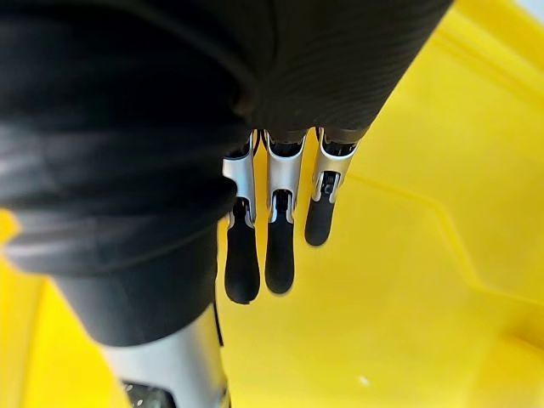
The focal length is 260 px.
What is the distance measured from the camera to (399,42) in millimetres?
58

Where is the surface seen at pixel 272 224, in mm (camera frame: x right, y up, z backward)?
(4, -6, -137)

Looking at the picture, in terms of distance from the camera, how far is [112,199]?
49 mm

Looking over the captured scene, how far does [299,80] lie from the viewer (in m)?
0.07

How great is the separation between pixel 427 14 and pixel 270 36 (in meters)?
0.03

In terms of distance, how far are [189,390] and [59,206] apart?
5.8cm

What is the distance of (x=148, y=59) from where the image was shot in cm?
4.2

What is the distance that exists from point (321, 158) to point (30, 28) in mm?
107

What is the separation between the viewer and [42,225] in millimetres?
50

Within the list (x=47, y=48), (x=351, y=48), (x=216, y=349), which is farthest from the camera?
(x=216, y=349)

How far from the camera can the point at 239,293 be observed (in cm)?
13.9

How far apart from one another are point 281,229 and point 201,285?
0.08 m

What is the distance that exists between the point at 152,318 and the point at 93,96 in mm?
47

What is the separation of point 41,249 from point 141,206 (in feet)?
0.07

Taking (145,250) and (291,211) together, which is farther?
(291,211)

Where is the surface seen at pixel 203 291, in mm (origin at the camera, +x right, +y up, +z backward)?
(-16, -20, -67)

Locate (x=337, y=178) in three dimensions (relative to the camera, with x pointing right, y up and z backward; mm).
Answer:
(36, 18, -129)

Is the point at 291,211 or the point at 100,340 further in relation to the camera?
the point at 291,211

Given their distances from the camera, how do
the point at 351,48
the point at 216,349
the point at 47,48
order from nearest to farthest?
the point at 47,48, the point at 351,48, the point at 216,349

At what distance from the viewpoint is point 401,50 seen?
60 mm

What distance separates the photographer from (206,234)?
0.06 m

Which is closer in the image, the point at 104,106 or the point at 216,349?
the point at 104,106

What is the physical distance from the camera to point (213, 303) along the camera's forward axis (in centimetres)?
7.5
